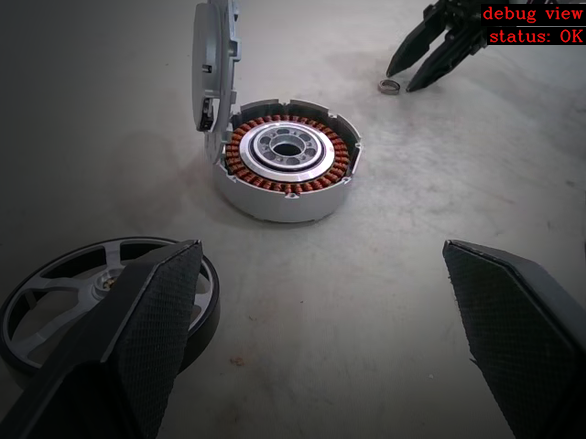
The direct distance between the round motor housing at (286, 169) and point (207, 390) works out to 0.122 m.
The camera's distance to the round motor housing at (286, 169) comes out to 0.210 m.
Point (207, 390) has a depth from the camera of 0.150 m.
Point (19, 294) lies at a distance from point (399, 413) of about 0.163 m.
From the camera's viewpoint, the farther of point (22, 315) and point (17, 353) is point (22, 315).
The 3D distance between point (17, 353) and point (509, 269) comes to 0.148 m.
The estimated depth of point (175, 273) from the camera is 0.084 m.
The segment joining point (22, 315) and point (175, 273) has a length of 0.106 m.
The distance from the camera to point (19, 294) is 0.142 m.
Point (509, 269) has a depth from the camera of 0.074 m.
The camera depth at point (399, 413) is 0.150 m.
